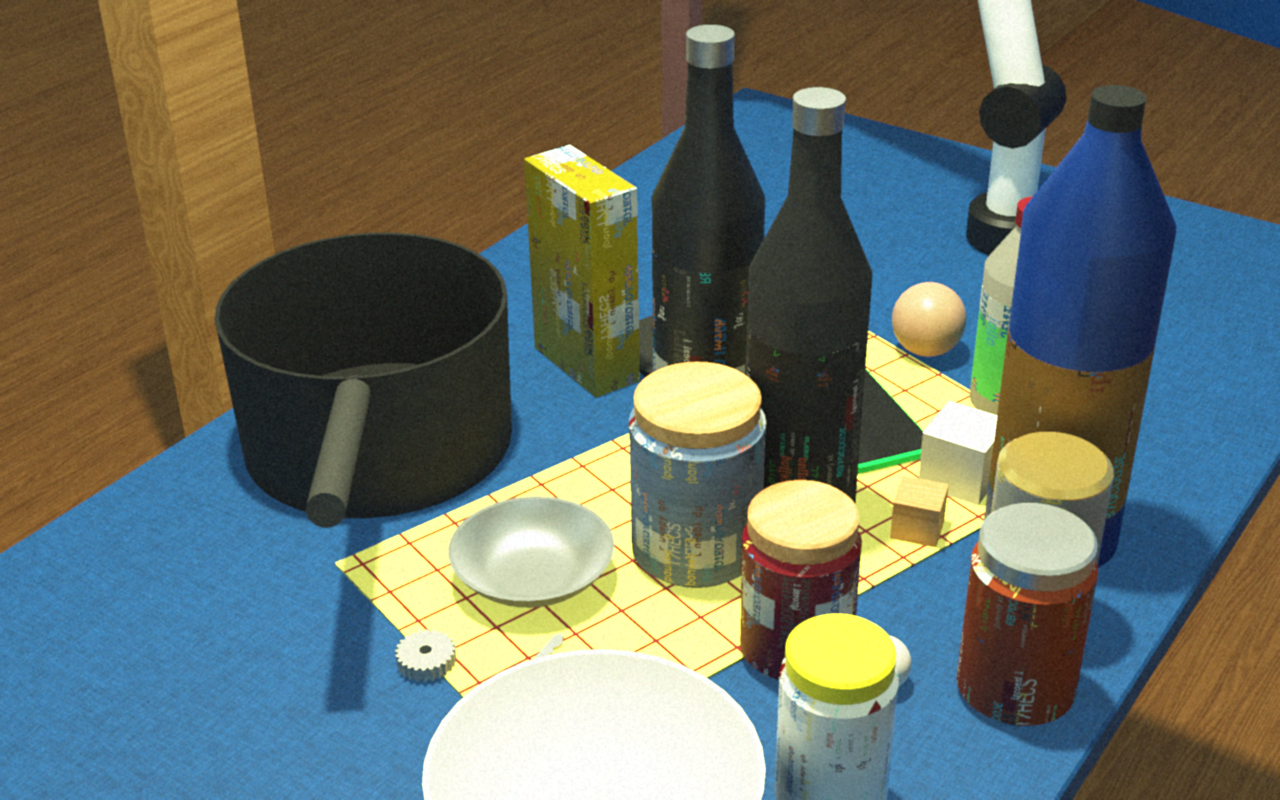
[request] distance from camera to the pot at x=359, y=332? (in cm) No need to be exact.
[reply] 127 centimetres.
[request] In this picture, how far from the camera is the bottle at x=811, y=312? (in cm) No need to be exact.
[reply] 100 centimetres.
[request] If I drew a straight line from the bottle at x=811, y=312 to the jar at x=694, y=471, how long would it be? (in cm) No need to be exact.
[reply] 12 centimetres.
[request] What is the distance between the camera and the point at x=639, y=727? (in cm) No need to be exact.
[reply] 94 centimetres.
[request] Please report the distance between the lens and the block at x=919, y=511. (in cm) No need to be exact.
[reply] 108 centimetres.
[request] Work out how far the jar at x=694, y=471 is from the camera's viewpoint. (in cm) No need to be exact.
[reply] 101 centimetres.
